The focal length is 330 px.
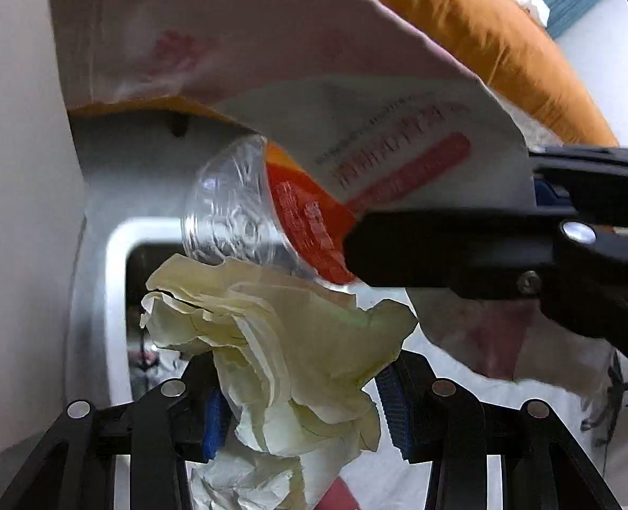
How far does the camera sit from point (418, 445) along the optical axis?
0.207ft

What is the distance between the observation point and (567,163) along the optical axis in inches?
3.66

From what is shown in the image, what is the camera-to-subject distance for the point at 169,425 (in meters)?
0.063

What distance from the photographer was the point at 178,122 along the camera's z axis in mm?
594

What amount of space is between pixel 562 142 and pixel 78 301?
0.942 m

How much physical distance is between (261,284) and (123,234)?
19.2cm

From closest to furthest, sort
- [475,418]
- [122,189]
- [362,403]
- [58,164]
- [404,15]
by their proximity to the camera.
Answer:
1. [475,418]
2. [362,403]
3. [58,164]
4. [404,15]
5. [122,189]

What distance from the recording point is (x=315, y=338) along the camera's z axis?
0.291 feet

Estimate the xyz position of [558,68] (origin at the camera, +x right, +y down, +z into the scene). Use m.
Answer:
(0.446, -0.334, 0.392)

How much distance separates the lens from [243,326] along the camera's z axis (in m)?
0.082

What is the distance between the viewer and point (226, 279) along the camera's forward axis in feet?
0.325

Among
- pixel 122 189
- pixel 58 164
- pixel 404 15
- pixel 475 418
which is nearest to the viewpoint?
pixel 475 418

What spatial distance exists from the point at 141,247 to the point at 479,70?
47.7 cm

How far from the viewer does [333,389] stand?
8.5 cm

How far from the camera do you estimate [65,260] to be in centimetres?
34.2

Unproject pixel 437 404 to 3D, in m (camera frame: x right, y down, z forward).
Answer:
(0.031, 0.037, 0.071)

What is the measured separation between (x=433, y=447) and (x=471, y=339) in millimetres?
36

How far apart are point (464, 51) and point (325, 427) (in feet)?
1.515

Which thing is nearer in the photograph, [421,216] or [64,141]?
[421,216]

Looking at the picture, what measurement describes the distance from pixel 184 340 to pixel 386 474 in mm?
665

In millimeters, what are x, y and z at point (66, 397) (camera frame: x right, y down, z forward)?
(-366, 215, 348)

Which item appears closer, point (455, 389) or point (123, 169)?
point (455, 389)

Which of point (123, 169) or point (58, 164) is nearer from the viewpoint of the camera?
point (58, 164)
